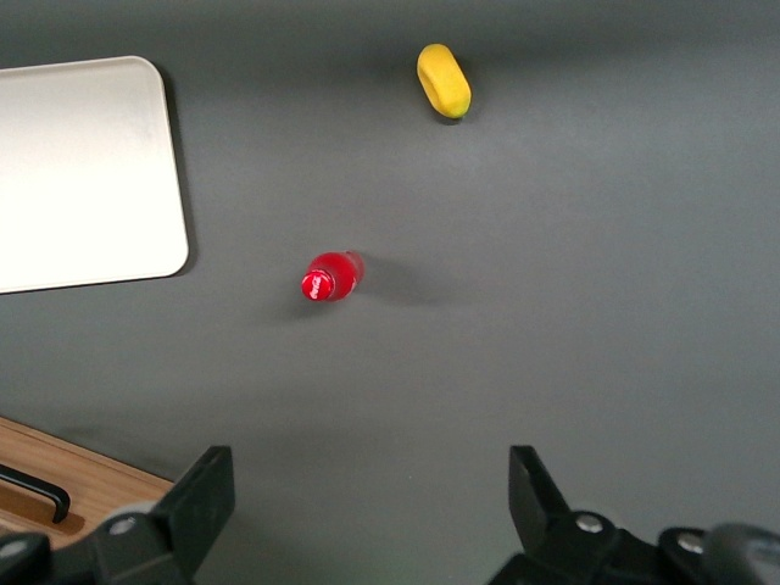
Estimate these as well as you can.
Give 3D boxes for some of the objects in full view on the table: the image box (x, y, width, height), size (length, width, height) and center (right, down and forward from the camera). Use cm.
1. red bottle: [301, 251, 63, 51]; [5.2, 4.6, 14.7]; [-5.8, -2.2, 53.0] cm

